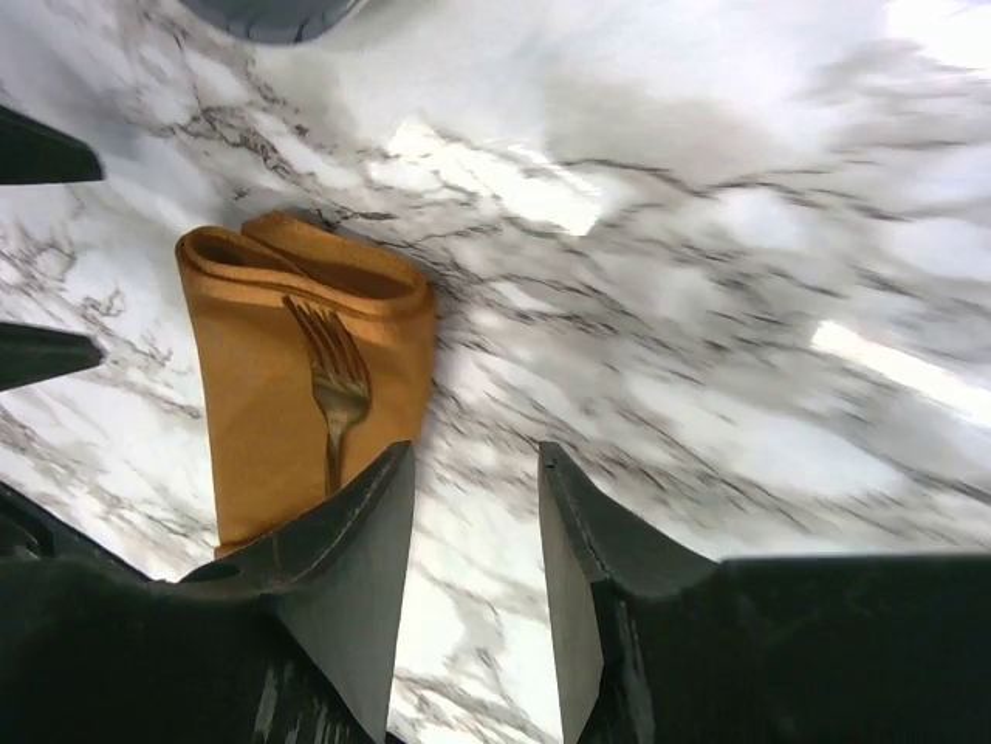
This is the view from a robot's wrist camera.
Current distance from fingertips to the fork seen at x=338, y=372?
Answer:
approximately 0.072 meters
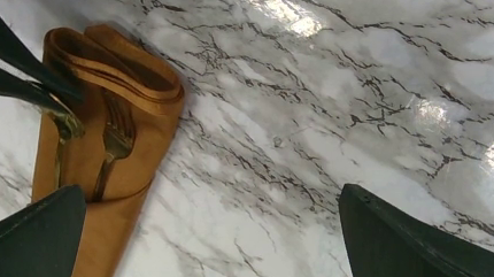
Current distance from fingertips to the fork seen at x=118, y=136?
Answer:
approximately 0.135 meters
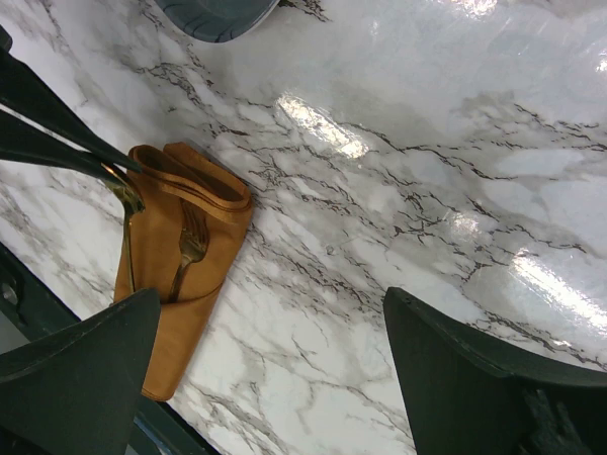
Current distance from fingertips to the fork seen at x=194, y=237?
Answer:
approximately 0.131 meters
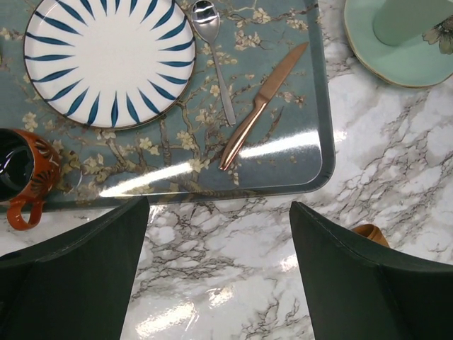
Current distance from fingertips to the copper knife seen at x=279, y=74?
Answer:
approximately 0.283 meters
